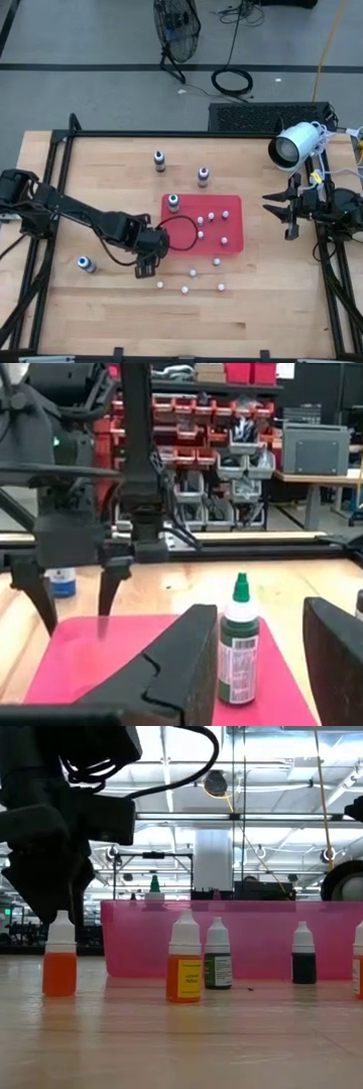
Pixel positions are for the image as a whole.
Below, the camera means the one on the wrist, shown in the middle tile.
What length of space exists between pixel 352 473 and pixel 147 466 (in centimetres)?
191.6

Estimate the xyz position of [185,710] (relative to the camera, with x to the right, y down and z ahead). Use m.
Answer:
(0.001, 0.022, 0.059)

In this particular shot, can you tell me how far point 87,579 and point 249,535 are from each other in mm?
342

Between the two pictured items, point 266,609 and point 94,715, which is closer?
point 94,715

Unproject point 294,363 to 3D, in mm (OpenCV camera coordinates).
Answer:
(1039, -1652, 3936)

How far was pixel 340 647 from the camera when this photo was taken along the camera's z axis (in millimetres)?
79

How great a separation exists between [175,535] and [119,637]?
38.0 cm

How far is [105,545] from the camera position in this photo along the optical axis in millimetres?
416

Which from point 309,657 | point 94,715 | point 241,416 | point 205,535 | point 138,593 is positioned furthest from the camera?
point 241,416

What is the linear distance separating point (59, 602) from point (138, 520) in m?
0.198

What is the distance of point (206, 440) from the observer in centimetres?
232.1

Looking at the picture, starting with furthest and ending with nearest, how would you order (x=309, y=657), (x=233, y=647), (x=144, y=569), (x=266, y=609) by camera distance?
(x=144, y=569) > (x=266, y=609) > (x=233, y=647) > (x=309, y=657)

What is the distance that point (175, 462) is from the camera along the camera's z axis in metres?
2.295

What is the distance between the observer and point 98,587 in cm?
64.8

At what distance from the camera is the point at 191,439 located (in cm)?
231.2

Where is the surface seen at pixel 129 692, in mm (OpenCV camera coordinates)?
(-7, 20, 62)

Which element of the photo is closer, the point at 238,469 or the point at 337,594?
the point at 337,594

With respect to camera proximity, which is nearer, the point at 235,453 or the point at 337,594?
the point at 337,594

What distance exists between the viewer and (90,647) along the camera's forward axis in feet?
1.344

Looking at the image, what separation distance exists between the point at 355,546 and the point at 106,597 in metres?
0.502

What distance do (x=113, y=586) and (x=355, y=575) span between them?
1.401ft

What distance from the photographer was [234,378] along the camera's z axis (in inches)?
86.38

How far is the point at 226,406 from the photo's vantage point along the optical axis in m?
2.259
